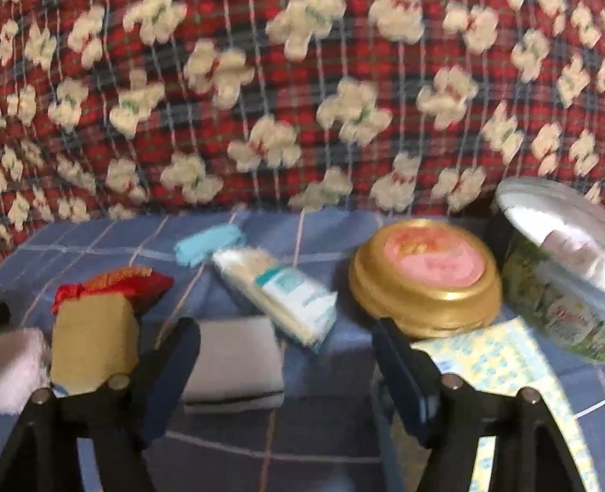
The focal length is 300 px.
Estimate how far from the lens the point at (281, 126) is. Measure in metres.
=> About 0.293 m.
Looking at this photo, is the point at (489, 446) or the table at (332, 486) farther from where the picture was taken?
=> Looks like the table at (332, 486).
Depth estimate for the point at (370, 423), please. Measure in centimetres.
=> The depth is 14.6 cm.
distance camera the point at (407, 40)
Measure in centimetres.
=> It's roughly 23.4 cm from the lens.
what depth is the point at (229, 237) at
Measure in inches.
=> Roughly 11.5 in.
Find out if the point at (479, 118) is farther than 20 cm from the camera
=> Yes.
